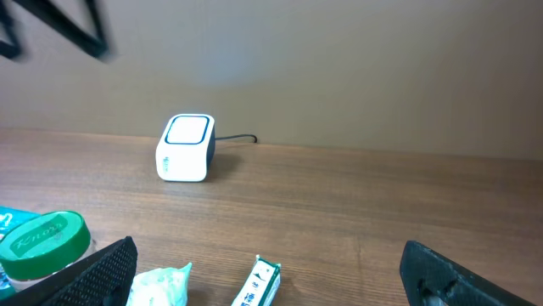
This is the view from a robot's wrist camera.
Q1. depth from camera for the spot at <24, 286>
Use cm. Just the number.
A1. 23.5

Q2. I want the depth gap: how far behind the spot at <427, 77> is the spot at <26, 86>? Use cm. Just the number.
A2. 12.8

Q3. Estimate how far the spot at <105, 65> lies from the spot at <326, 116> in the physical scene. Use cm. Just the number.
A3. 51.5

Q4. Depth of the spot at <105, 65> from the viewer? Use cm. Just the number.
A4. 62.5

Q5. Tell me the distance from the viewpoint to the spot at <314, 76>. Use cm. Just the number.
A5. 57.5

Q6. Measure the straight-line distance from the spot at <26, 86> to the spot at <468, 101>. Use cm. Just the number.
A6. 101.7

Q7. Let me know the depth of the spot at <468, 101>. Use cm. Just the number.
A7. 55.7

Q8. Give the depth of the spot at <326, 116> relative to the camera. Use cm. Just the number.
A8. 61.0

